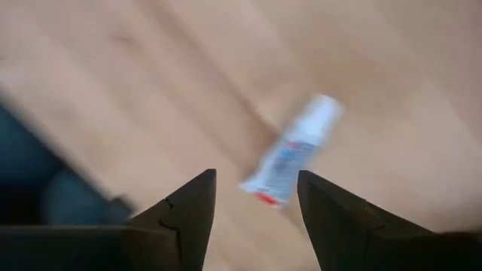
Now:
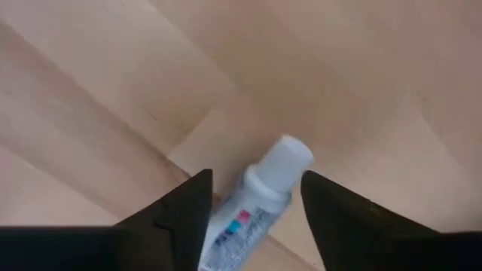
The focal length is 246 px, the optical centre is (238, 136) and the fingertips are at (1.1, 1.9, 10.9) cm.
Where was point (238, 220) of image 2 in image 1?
[288, 149]
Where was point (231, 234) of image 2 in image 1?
[283, 159]
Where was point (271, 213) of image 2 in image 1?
[314, 145]
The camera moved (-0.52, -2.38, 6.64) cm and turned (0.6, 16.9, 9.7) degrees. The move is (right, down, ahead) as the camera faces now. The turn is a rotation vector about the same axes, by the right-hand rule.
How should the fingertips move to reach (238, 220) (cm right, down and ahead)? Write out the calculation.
Same point in image 1: (288, 149)
Lens distortion: small
With the camera's turn undone = (288, 149) rotated by (-0.6, -16.9, -9.7) degrees = (217, 149)
Parallax in y = 149 - 220 = -71 px
Pixels from centre = 149 - 136 = 13 px
Depth = (focal length * move down - pixels from centre * move ahead) / parallax = (246 * (-2.38) - 13 * 6.64) / (-71) = (-585.48 - 86.32) / (-71) = -671.8 / (-71) = 9.5 cm
Right of the camera = (x - centre x) * depth / focal length = (238 - 238) * 9.5 / 246 = 0.0 cm
Down from the camera = (y - centre y) * depth / focal length = (220 - 136) * 9.5 / 246 = 3.2 cm
From the fingertips = (right, down, depth) - fingertips = (0.0, 3.2, 9.5) - (1.1, 1.9, 10.9) = (-1.1, 1.3, -1.4) cm
Between the fingers? yes
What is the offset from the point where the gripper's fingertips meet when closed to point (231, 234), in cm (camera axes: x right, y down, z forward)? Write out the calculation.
Same point in image 1: (283, 159)
Lens distortion: small
With the camera's turn undone = (283, 159) rotated by (-0.6, -16.9, -9.7) degrees = (214, 160)
Parallax in y = 160 - 234 = -74 px
Pixels from centre = 160 - 136 = 24 px
Depth = (focal length * move down - pixels from centre * move ahead) / parallax = (246 * (-2.38) - 24 * 6.64) / (-74) = (-585.48 - 159.36) / (-74) = -744.84 / (-74) = 10.1 cm
Right of the camera = (x - centre x) * depth / focal length = (231 - 238) * 10.1 / 246 = -0.3 cm
Down from the camera = (y - centre y) * depth / focal length = (234 - 136) * 10.1 / 246 = 4.0 cm
From the fingertips = (right, down, depth) - fingertips = (-0.3, 4.0, 10.1) - (1.1, 1.9, 10.9) = (-1.4, 2.1, -0.8) cm
Between the fingers? maybe
